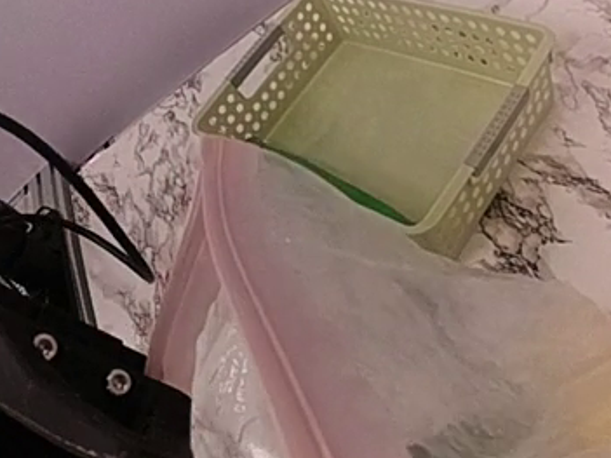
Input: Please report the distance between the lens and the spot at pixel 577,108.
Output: Around 48.3 cm.
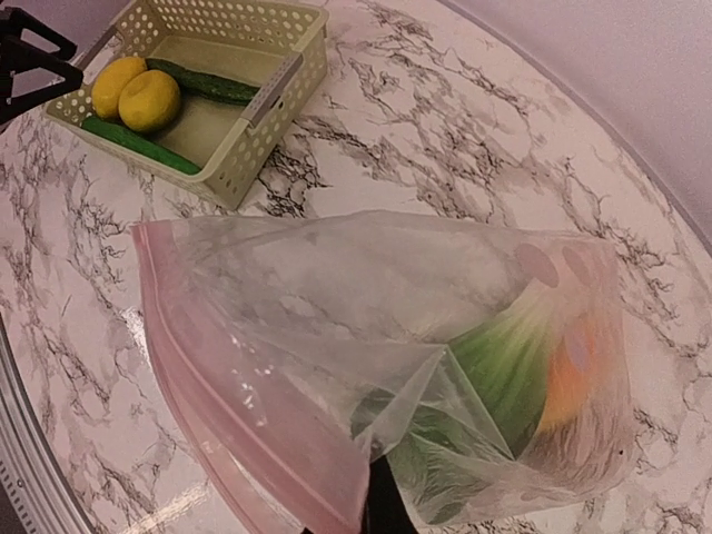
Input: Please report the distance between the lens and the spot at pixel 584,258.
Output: Around 30.3 cm.
